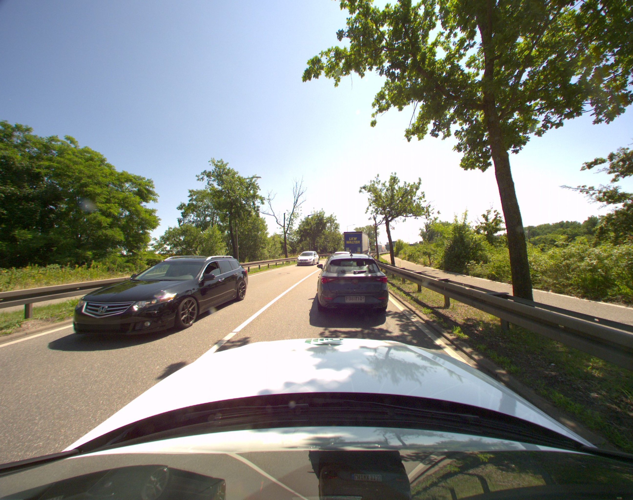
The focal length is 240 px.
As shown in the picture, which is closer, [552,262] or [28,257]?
[552,262]

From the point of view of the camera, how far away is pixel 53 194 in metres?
17.3

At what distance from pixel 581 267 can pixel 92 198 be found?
2656 centimetres

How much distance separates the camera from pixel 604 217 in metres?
9.93

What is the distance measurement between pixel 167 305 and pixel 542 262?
405 inches

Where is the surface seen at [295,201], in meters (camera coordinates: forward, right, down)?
(28.38, -3.01, -5.54)

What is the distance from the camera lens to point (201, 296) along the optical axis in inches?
207

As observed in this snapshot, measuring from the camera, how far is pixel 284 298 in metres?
7.61

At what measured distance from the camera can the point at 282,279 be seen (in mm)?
12855

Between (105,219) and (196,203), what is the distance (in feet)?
87.7

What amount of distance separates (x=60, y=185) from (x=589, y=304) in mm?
29078

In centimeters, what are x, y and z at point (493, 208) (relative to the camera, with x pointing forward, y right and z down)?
(1753, 1280, -295)

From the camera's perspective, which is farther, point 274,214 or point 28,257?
point 274,214

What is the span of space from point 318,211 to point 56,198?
28.7 metres

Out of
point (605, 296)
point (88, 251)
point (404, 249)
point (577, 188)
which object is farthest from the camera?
point (404, 249)

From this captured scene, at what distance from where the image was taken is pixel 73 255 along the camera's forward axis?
1643 centimetres

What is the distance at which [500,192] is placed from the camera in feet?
14.6

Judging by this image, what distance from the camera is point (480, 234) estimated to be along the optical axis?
18.2 meters

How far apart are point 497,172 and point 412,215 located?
11838 mm

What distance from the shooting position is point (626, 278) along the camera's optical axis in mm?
5853

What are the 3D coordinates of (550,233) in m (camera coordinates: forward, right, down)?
(9.13, 8.84, -0.57)

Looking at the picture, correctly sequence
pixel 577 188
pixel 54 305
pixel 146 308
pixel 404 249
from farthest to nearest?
pixel 404 249 → pixel 577 188 → pixel 54 305 → pixel 146 308

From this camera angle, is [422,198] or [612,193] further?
[422,198]
